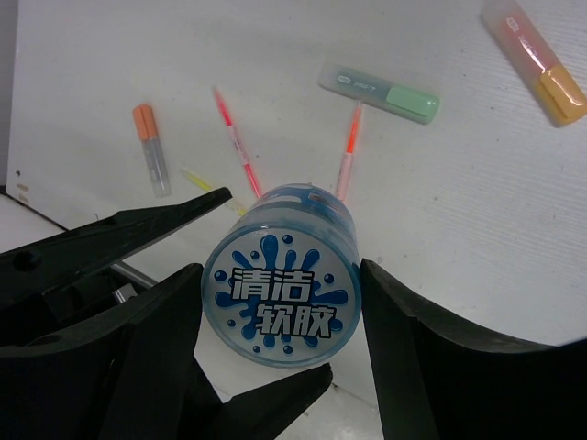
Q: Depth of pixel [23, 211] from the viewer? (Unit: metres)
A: About 0.605 metres.
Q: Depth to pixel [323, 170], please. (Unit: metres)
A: 0.384 metres.
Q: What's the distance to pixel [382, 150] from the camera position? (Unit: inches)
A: The camera is 14.0 inches from pixel [382, 150].
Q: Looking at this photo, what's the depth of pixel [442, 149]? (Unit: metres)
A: Looks like 0.335 metres.
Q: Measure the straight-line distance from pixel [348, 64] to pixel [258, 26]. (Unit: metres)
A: The distance is about 0.114 metres.
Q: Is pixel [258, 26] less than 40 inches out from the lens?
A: Yep.
